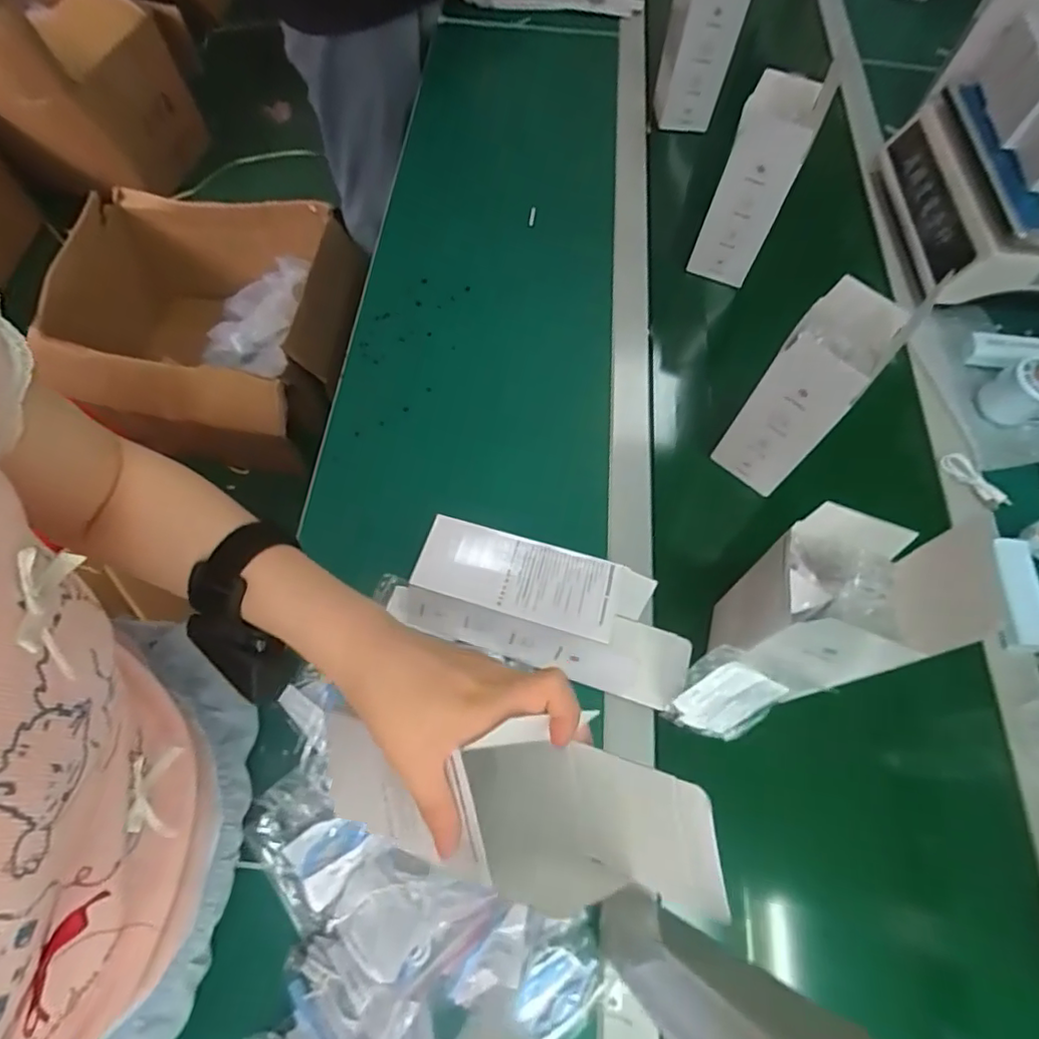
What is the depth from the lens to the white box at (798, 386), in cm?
53.8
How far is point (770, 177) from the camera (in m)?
0.63
